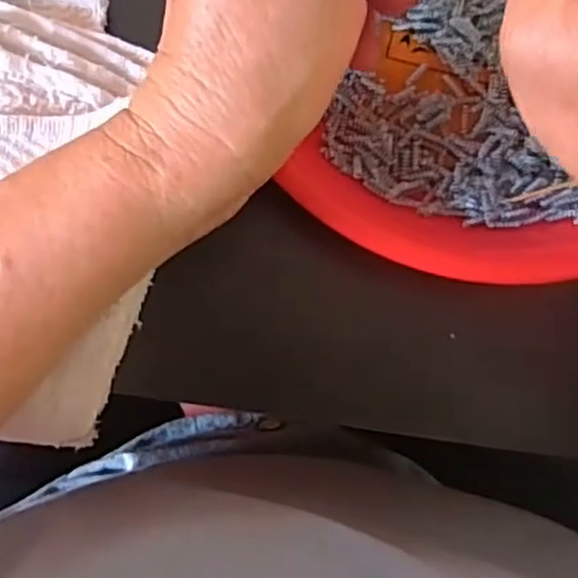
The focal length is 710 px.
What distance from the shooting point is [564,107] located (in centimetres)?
19.5

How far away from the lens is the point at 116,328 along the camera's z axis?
261 mm

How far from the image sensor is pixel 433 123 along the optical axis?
29.2 centimetres

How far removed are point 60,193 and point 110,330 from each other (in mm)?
78

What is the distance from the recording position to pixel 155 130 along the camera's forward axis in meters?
0.192

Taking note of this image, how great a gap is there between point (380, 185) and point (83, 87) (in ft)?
0.400

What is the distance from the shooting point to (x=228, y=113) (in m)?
0.187

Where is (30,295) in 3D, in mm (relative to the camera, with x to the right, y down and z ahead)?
(-75, 2, 198)

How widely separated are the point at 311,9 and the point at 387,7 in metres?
0.068

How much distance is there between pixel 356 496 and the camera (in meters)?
0.361

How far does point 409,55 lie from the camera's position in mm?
296

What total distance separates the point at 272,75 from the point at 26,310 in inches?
3.82

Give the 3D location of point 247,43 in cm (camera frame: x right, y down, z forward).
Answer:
(-1.1, -6.5, 18.1)

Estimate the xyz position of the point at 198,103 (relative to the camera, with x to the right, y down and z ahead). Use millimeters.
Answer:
(-25, -51, 187)

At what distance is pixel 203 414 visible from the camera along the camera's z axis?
47.2cm

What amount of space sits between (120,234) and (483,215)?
0.152 metres

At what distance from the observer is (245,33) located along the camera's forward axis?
7.08 inches

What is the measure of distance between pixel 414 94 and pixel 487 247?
0.067 meters
